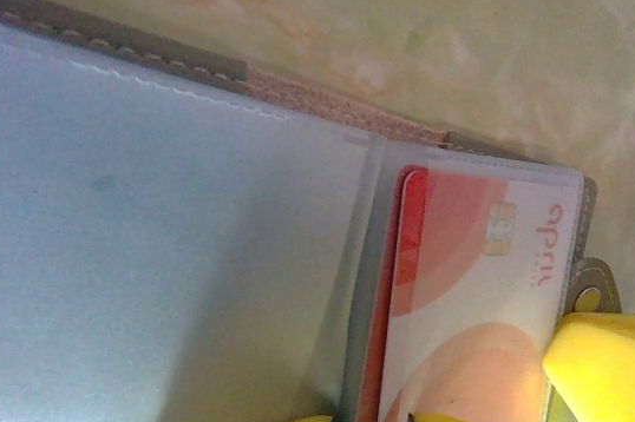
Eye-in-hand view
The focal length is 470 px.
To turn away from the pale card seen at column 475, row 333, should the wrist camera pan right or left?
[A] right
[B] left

[B]

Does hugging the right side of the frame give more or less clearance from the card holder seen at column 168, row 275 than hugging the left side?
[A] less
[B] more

[B]

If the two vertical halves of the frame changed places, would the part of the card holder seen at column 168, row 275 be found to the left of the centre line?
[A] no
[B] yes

[A]

